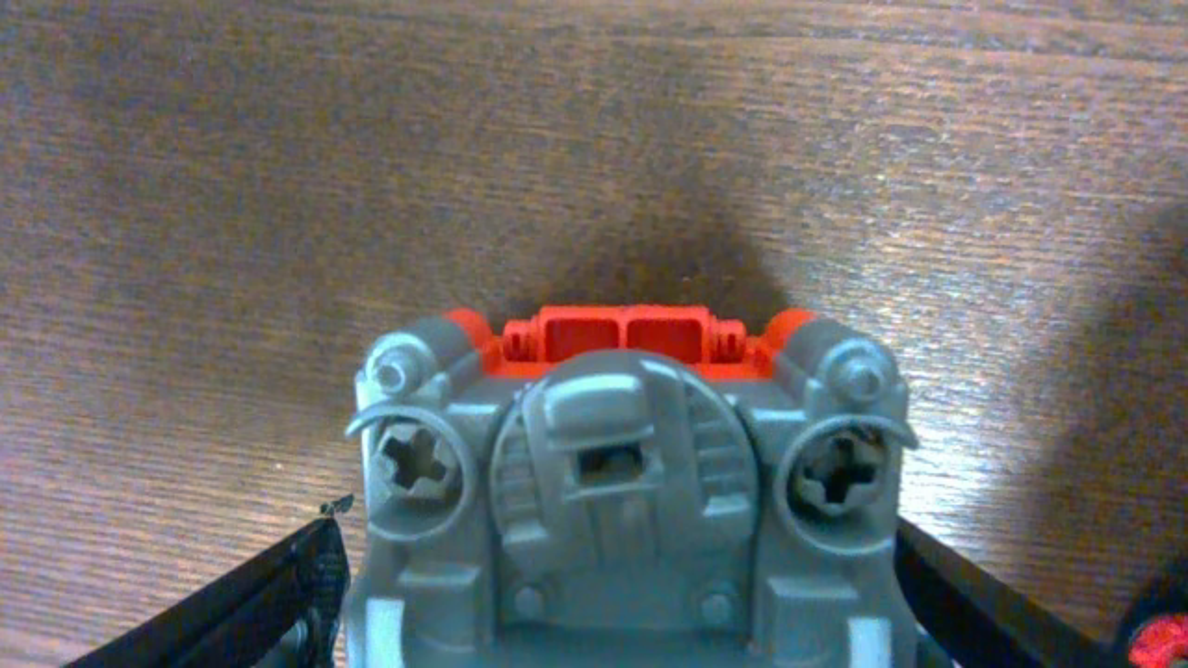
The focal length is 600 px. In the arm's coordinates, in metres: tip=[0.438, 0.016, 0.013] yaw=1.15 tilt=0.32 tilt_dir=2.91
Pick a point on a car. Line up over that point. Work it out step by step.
Car: pixel (622, 485)
Spot straight below the gripper: (587, 552)
Error right in the picture: about 0.006 m
Error up in the picture: about 0.020 m
Picture right, in the arm's axes = (cos(yaw), sin(yaw)) = (cos(1.15), sin(1.15)) = (0.408, 0.913)
Picture up, in the arm's axes = (-sin(yaw), cos(yaw)) = (-0.913, 0.408)
Move = error right * picture right + error up * picture up = 0.006 * (0.408, 0.913) + 0.020 * (-0.913, 0.408) = (-0.016, 0.014) m
Goal = tip + move = (0.438, 0.016) + (-0.016, 0.014) = (0.422, 0.030) m
Distance to move = sqrt((-0.016)^2 + 0.014^2) = 0.021 m
Lined up before the move (within 0.02 m)? 0.021 >= 0.02, so no
